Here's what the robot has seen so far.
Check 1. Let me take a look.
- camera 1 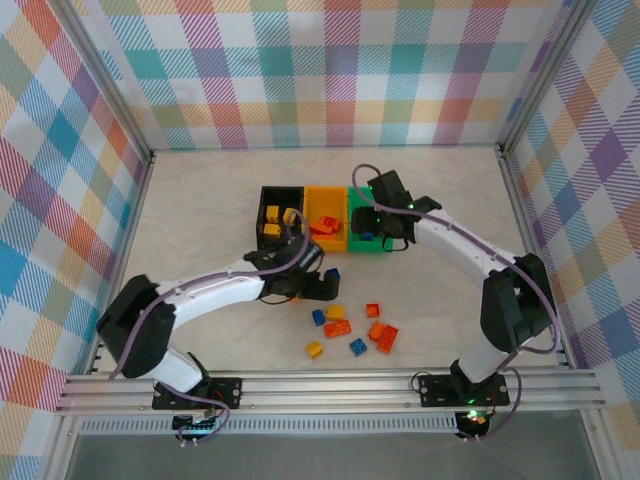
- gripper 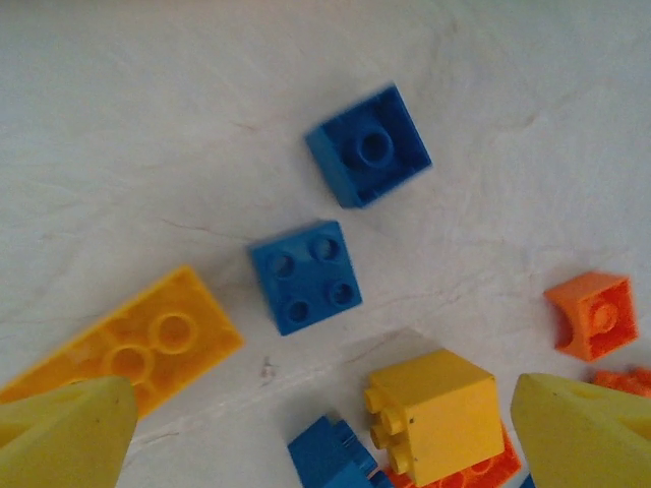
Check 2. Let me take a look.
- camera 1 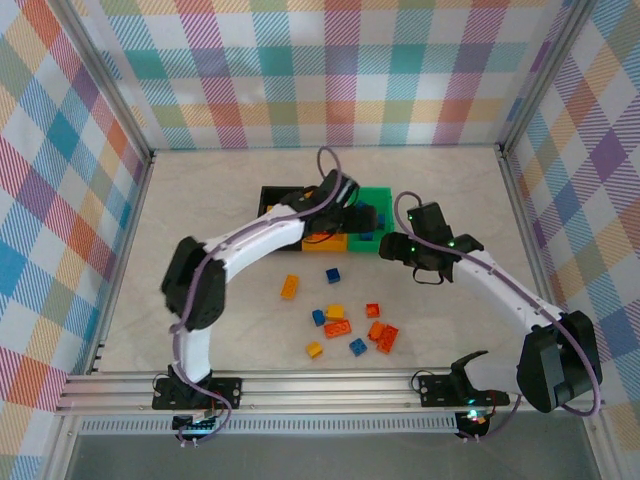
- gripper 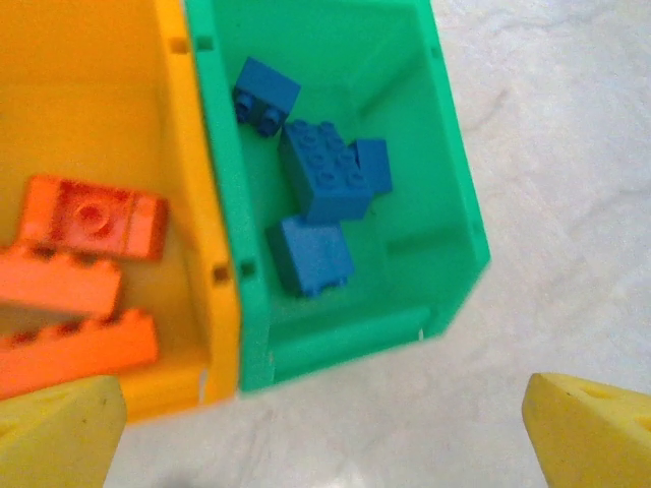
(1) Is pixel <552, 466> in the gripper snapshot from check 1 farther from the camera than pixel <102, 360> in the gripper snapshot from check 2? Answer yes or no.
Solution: no
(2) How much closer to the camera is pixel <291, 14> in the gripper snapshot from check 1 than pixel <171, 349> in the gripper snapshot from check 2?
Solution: 57 mm
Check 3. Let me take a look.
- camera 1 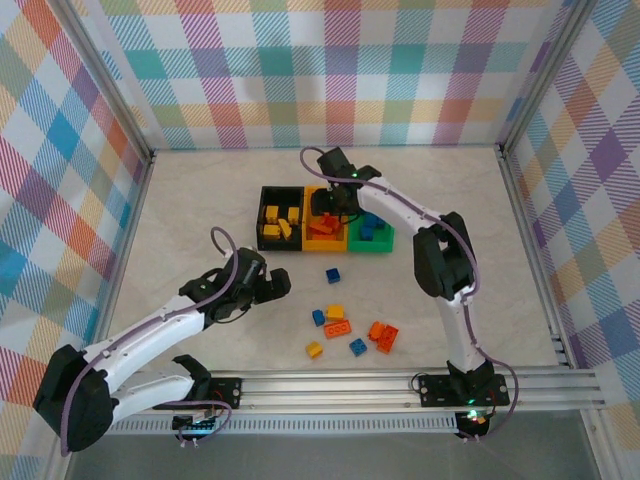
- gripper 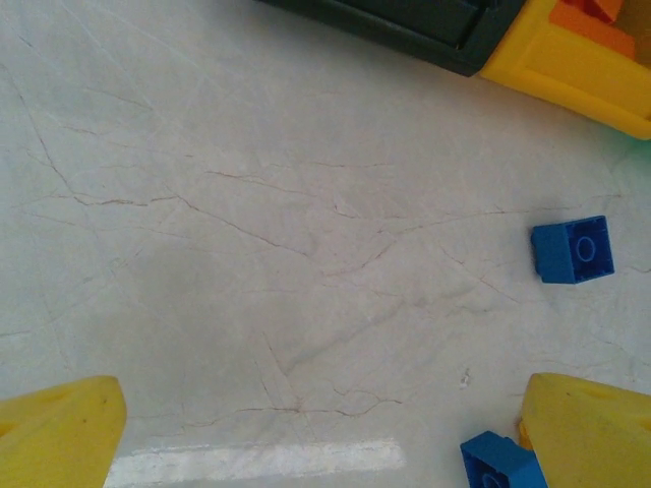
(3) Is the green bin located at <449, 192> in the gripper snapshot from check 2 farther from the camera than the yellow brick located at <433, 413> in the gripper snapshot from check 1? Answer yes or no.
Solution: yes
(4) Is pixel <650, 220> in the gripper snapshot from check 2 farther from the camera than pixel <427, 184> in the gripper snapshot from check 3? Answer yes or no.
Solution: yes
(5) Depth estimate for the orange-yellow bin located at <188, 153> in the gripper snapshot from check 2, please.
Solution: approx. 146 mm
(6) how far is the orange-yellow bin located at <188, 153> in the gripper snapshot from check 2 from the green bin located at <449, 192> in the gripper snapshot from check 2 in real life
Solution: approx. 123 mm
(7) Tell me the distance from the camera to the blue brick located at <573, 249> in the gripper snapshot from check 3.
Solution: approx. 206 mm
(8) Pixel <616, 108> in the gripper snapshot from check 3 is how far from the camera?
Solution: approx. 199 mm
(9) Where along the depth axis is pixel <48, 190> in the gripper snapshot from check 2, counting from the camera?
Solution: approx. 176 mm
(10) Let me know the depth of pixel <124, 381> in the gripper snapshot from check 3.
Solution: approx. 150 mm
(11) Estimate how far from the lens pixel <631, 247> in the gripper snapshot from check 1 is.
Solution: approx. 205 mm
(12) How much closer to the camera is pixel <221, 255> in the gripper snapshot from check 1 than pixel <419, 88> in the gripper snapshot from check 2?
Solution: 58 mm
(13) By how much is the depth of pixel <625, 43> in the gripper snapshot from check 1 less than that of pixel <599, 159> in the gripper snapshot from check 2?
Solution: 154 mm
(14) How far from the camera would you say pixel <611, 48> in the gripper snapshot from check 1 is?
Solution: approx. 190 mm
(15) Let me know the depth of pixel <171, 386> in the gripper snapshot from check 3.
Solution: approx. 156 mm
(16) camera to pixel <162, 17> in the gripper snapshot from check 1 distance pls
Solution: approx. 133 mm
